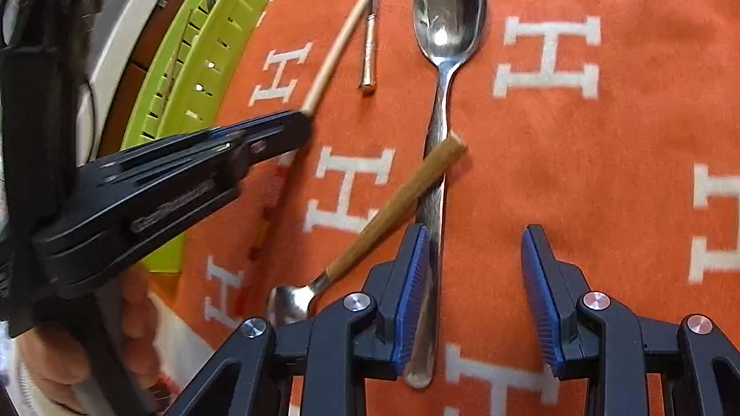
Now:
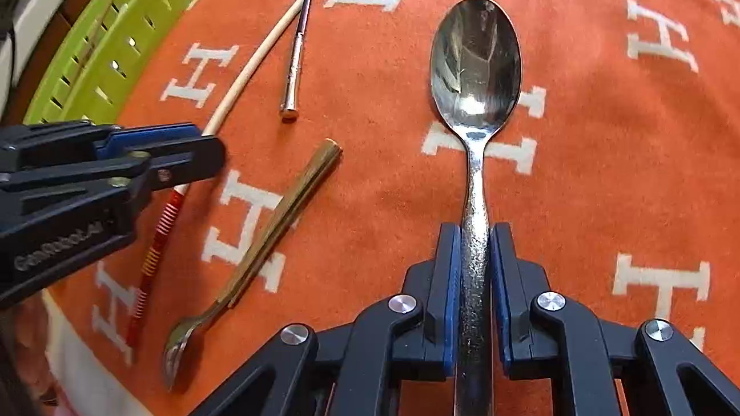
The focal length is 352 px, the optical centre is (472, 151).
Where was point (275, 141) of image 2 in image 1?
[359, 113]
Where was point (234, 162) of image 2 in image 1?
[325, 140]
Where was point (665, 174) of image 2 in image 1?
[731, 80]
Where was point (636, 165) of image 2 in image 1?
[700, 75]
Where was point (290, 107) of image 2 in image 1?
[366, 82]
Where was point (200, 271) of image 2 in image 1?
[302, 241]
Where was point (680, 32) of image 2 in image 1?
out of view
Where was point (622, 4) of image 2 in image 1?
out of view
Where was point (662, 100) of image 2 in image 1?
[715, 10]
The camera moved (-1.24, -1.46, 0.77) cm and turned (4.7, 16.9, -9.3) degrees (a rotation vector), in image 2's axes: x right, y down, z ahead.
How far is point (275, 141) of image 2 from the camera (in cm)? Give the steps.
Match in image 1: (359, 113)
Lens distortion: too large to triangulate
Estimated depth ≈ 14.4 cm
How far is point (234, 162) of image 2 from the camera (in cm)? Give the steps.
Match in image 1: (325, 140)
Lens distortion: too large to triangulate
Estimated depth ≈ 13.9 cm
